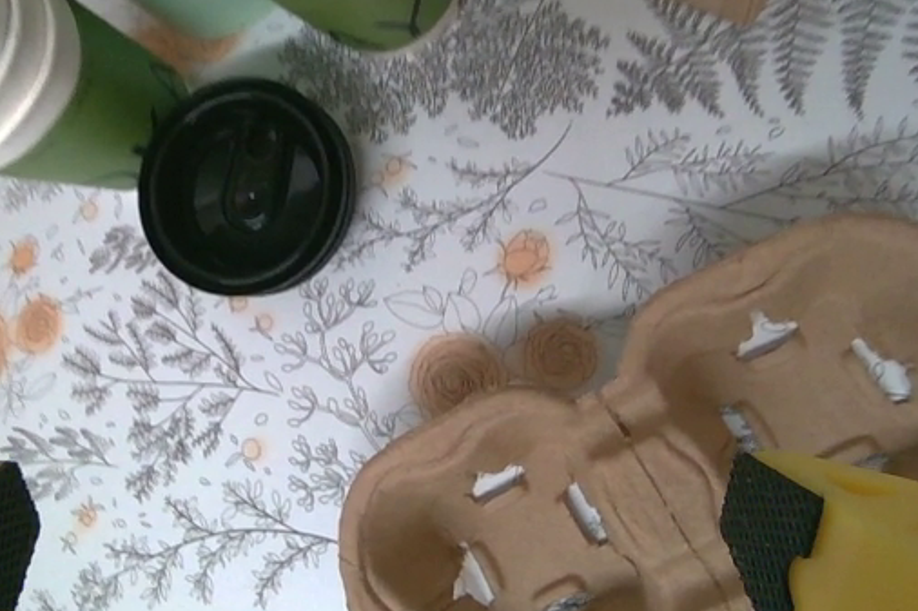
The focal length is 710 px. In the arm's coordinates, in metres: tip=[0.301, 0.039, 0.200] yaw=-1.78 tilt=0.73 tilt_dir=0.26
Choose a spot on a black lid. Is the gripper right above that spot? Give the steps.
Black lid: at (247, 174)
Spot straight below the gripper: (547, 415)
Offset right in the picture ≈ -0.123 m
Offset up in the picture ≈ 0.098 m
Picture right, in the arm's axes = (cos(yaw), sin(yaw)) = (cos(-1.78), sin(-1.78)) = (-0.208, -0.978)
Picture up, in the arm's axes = (-sin(yaw), cos(yaw)) = (0.978, -0.208)
Move = offset right × picture right + offset up × picture up = -0.123 × (-0.208, -0.978) + 0.098 × (0.978, -0.208) = (0.121, 0.100) m
New position = tip + move = (0.301, 0.039) + (0.121, 0.100) = (0.422, 0.139) m
Length of the move = √(0.121² + 0.100²) = 0.157 m
Lined up (within 0.02 m)? 0.157 ≥ 0.02, so no
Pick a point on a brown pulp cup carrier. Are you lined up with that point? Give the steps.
Brown pulp cup carrier: at (537, 521)
Spot straight below the gripper: (547, 415)
Offset right in the picture ≈ -0.012 m
Offset up in the picture ≈ -0.040 m
Picture right, in the arm's axes = (cos(yaw), sin(yaw)) = (cos(-1.78), sin(-1.78)) = (-0.208, -0.978)
Picture up, in the arm's axes = (-sin(yaw), cos(yaw)) = (0.978, -0.208)
Move = offset right × picture right + offset up × picture up = -0.012 × (-0.208, -0.978) + (-0.040) × (0.978, -0.208) = (-0.037, 0.020) m
New position = tip + move = (0.301, 0.039) + (-0.037, 0.020) = (0.264, 0.059) m
Length of the move = √((-0.037)² + 0.020²) = 0.042 m
Lined up (within 0.02 m)? 0.042 ≥ 0.02, so no
